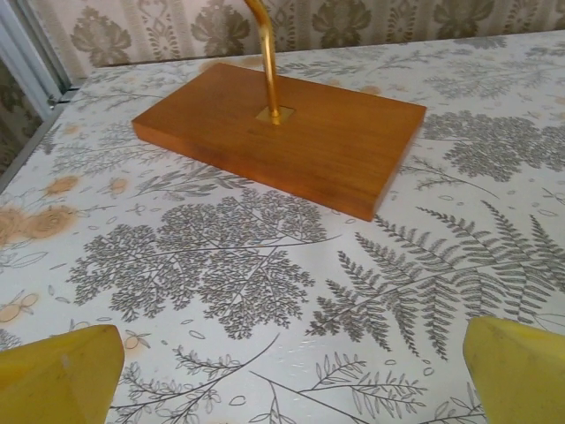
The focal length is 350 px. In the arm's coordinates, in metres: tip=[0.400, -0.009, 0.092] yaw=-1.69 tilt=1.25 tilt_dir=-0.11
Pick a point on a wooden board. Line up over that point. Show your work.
Wooden board: pixel (336, 154)
Going straight down, the gripper lands at: (301, 418)
Error right in the image ≈ 0.032 m
Error up in the image ≈ 0.157 m
Image right, in the arm's axes = (cos(yaw), sin(yaw)) = (cos(-1.69), sin(-1.69)) = (-0.119, -0.993)
Image up, in the arm's axes = (-sin(yaw), cos(yaw)) = (0.993, -0.119)
Move = error right × image right + error up × image up = 0.032 × (-0.119, -0.993) + 0.157 × (0.993, -0.119) = (0.152, -0.050) m
Goal = tip + move = (0.400, -0.009) + (0.152, -0.050) = (0.552, -0.059) m
Distance to move = √(0.152² + (-0.050)²) = 0.160 m
Lined up to begin with (within 0.02 m)? 0.160 ≥ 0.02, so no
